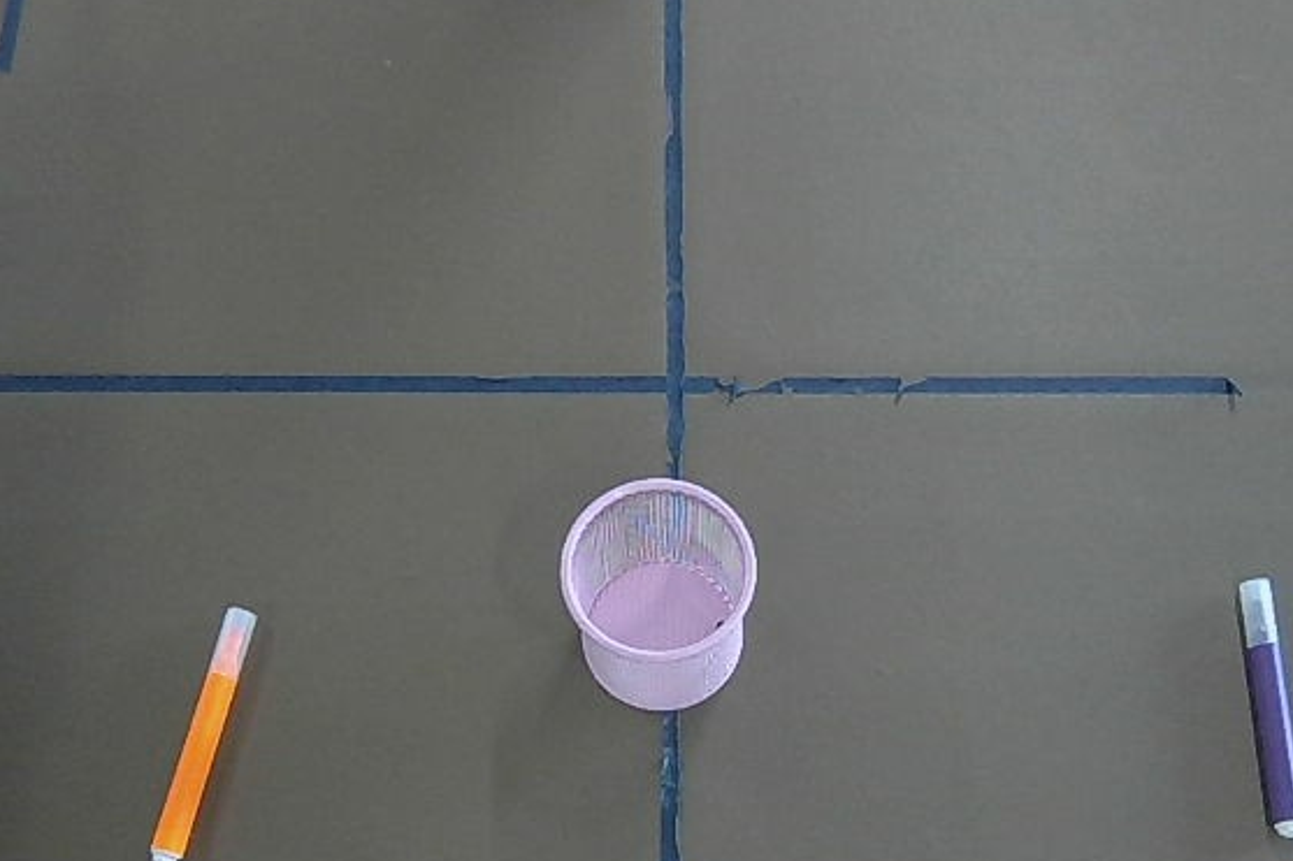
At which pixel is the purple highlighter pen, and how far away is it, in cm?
(1275, 732), 82.5 cm
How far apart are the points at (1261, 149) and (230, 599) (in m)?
0.643
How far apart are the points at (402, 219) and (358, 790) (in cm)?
33.5
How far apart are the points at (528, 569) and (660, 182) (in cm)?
25.0
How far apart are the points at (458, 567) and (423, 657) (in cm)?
5.2
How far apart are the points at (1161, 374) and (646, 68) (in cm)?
35.5
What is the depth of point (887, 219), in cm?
93.6
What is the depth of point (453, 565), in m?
0.859
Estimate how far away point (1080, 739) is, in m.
0.827
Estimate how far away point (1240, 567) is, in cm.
86.2
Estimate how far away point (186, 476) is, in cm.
88.0
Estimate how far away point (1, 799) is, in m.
0.814
